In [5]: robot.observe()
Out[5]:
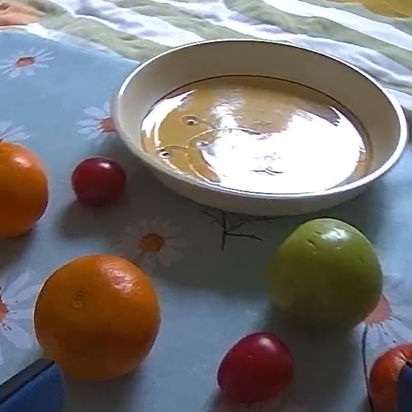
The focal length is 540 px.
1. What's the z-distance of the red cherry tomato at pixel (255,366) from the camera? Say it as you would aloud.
Twenty-three centimetres
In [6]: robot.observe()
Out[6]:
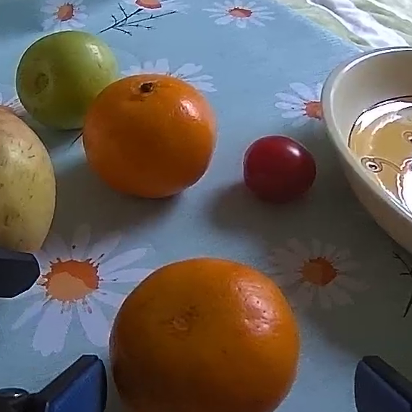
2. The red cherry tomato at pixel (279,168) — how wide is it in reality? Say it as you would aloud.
Three centimetres
